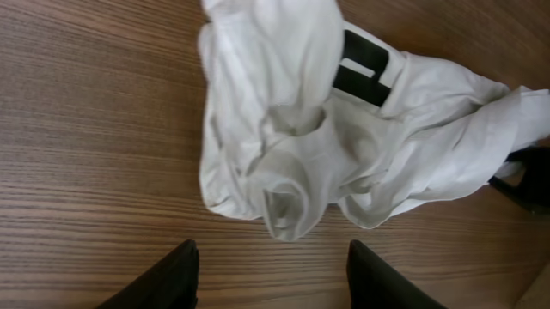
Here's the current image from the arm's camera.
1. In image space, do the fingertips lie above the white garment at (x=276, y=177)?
no
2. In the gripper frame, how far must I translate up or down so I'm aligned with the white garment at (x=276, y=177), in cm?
5 cm down
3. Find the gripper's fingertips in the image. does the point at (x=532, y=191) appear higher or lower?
higher
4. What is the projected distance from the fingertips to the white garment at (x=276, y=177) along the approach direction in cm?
~13 cm
